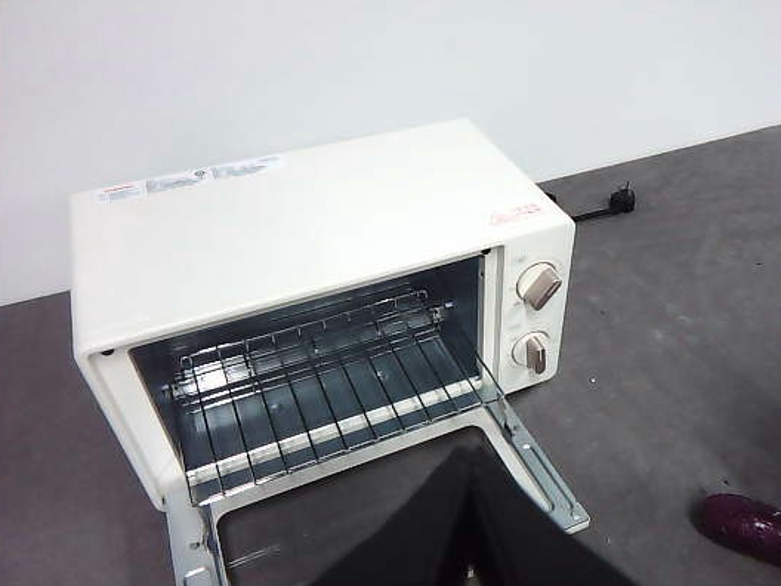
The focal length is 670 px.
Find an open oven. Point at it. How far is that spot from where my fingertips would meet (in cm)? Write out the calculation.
Where the fingertips would meet: at (473, 495), depth ≈ 12.3 cm
Open oven: at (311, 274), depth ≈ 46.6 cm
Forward = object depth - fingertip depth = 46.6 - 12.3 = 34.3 cm
Right of the fingertips ≈ -11.0 cm
Down from the fingertips ≈ -7.1 cm
Straight-line distance = √(forward² + right² + down²) = √(34.3² + (-11.0)² + (-7.1)²) = 36.7 cm
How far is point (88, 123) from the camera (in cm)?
69.2
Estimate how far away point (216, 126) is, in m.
0.75
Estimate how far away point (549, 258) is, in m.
0.53
